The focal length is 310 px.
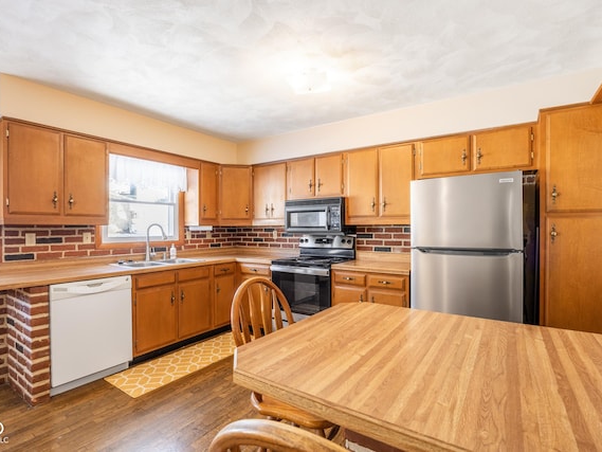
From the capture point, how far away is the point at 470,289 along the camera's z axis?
7.75 ft

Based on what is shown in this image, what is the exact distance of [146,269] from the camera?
278cm

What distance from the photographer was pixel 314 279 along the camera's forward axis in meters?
3.15

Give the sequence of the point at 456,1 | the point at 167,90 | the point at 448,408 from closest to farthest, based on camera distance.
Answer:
1. the point at 448,408
2. the point at 456,1
3. the point at 167,90

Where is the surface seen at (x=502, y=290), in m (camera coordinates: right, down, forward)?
(1.45, 0.47, 2.27)

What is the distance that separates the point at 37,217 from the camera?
2424 mm

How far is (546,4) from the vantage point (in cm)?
163

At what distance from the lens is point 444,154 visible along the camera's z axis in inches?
113

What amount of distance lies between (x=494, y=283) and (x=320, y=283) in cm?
149

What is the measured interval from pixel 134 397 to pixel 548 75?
391 cm

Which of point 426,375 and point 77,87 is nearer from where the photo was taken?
point 426,375

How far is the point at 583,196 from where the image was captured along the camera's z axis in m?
2.13

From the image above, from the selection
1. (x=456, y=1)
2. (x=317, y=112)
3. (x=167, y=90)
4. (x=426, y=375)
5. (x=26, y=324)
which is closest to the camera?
(x=426, y=375)

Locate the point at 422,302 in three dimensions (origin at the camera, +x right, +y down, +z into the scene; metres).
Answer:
(0.99, 0.62, 2.53)

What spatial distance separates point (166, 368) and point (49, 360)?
0.85 metres

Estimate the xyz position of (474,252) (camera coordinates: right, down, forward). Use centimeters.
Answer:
(133, 20, 240)

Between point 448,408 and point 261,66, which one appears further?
point 261,66

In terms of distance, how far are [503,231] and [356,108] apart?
172 cm

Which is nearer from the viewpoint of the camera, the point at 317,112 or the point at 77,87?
the point at 77,87

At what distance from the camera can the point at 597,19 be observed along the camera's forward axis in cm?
173

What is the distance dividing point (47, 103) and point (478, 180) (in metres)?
3.47

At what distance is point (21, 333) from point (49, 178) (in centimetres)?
119

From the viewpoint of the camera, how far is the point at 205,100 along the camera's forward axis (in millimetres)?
2829
